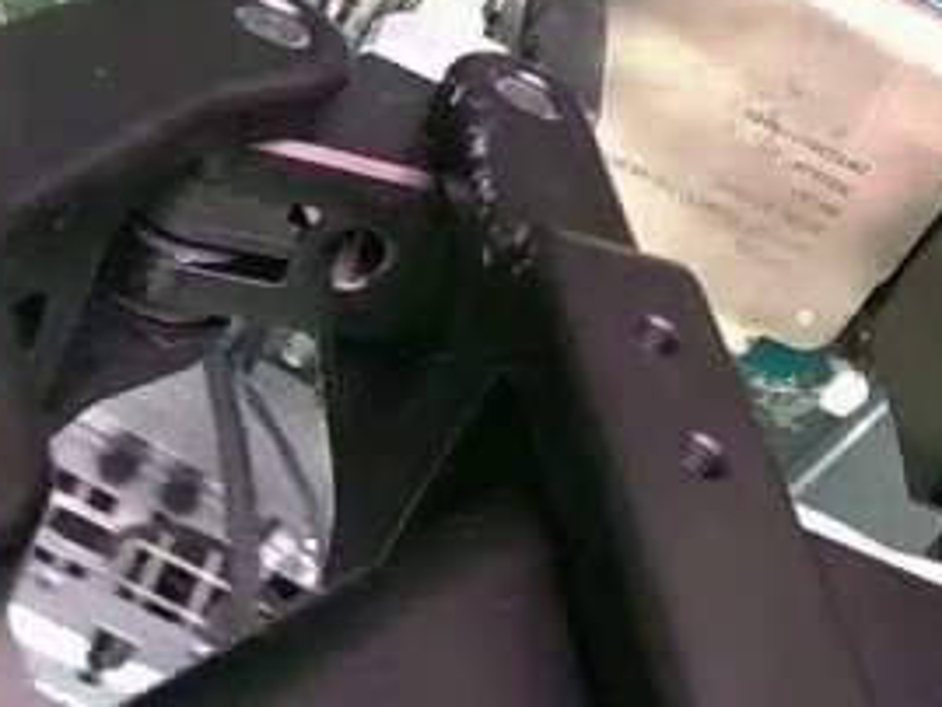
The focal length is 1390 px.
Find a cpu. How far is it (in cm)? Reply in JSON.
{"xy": [789, 141], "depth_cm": 14.5}
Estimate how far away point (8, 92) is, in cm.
8.3
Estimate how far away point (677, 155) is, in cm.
14.5
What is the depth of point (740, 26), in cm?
14.0
